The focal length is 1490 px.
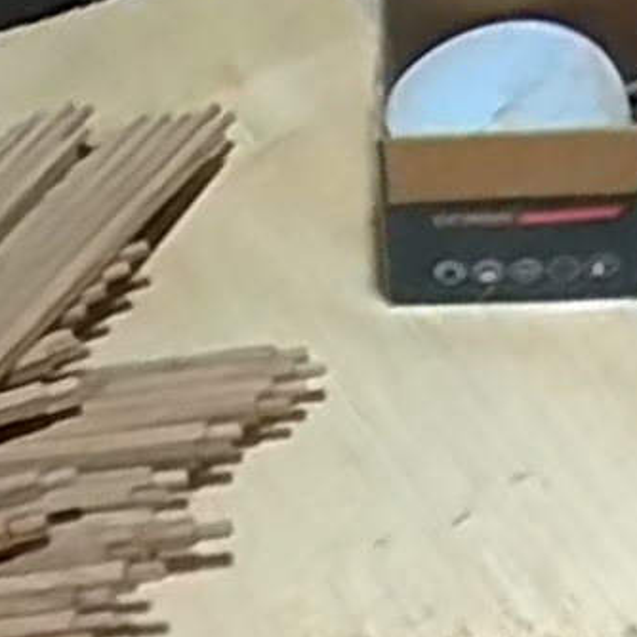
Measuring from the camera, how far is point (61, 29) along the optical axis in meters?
0.884

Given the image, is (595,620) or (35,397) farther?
(35,397)

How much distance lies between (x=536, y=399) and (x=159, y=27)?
343 mm

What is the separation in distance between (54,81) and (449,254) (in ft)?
0.910

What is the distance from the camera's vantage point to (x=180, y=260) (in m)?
0.763

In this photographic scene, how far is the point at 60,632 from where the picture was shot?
585mm

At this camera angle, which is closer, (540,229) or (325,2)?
(540,229)

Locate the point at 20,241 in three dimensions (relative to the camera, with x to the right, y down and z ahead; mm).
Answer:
(-140, -36, 724)

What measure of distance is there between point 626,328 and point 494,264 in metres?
0.073

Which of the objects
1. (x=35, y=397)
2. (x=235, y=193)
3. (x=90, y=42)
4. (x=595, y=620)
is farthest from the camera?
(x=90, y=42)

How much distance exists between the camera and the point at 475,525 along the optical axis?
653 mm

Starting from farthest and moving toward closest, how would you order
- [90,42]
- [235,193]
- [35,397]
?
[90,42] → [235,193] → [35,397]

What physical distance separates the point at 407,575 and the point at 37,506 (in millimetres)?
158

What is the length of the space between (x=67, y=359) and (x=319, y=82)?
0.248 m

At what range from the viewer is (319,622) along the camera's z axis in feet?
2.074

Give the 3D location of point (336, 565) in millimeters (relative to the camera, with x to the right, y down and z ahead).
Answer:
(8, 108, 649)

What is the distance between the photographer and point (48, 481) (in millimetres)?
633

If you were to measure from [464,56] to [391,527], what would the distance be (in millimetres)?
231

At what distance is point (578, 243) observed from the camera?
27.47 inches

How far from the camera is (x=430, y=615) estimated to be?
627 millimetres

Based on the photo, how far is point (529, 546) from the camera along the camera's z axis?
0.643 metres

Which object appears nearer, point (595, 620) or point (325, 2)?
point (595, 620)

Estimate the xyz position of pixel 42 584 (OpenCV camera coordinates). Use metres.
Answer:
(-0.109, 0.106, 0.600)
